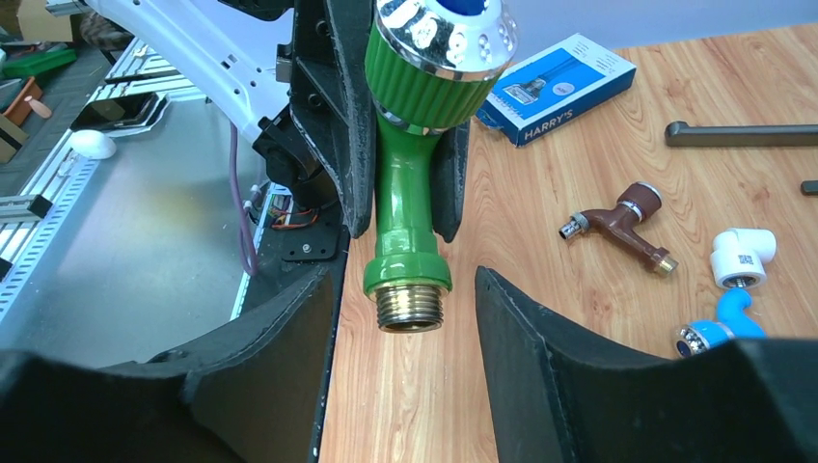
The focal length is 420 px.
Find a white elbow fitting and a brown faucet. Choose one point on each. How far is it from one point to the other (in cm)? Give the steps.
White elbow fitting: at (742, 245), depth ≈ 38.3 cm
Brown faucet: at (612, 222), depth ≈ 43.6 cm
Difference in the image plane ≈ 9.9 cm
Depth difference = 43.6 − 38.3 = 5.3 cm
Straight-line distance = √(difference in the image plane² + depth difference²) = √(9.9² + 5.3²) = 11.2 cm
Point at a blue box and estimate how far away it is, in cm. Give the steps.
Position in the image: (575, 74)
Edges: (484, 123), (616, 54)
Apparent size = √((616 − 484)² + (123 − 54)²) = 149 px
Physical size ≈ 20.6 cm
Depth = focal length × physical size / apparent size = 420 × 20.6 / 149 = 58.1 cm
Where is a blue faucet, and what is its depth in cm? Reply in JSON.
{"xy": [705, 333], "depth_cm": 34.6}
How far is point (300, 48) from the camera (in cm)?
17.0
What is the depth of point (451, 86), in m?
0.103
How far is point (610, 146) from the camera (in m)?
0.522
